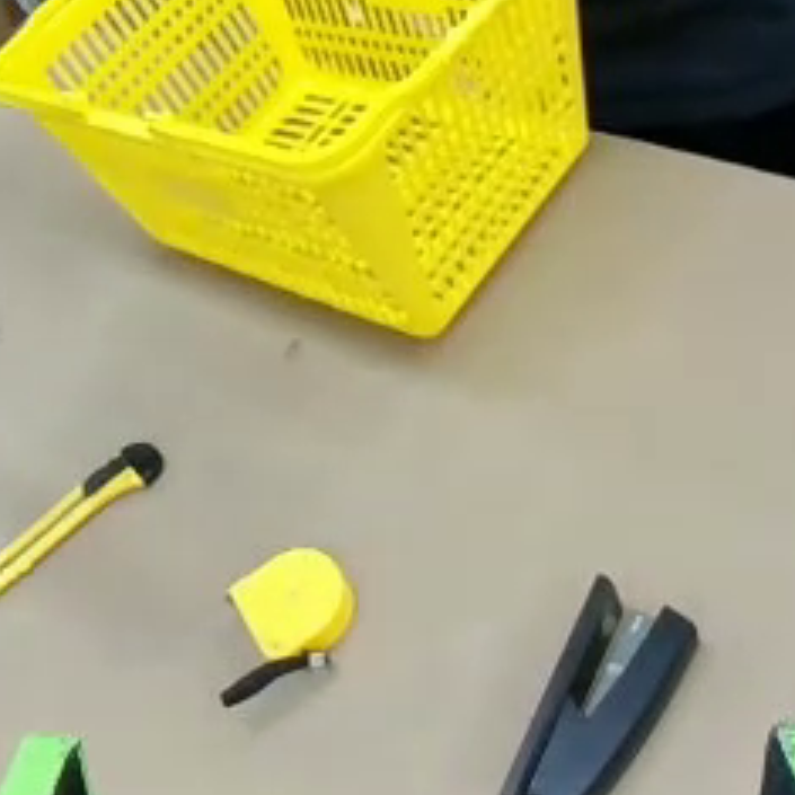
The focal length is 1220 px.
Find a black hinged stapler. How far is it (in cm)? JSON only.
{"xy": [620, 671], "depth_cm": 56.0}
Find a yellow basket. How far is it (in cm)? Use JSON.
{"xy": [319, 72], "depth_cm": 94.2}
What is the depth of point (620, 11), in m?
0.897
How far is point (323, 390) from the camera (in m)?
0.756
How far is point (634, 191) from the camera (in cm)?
76.9
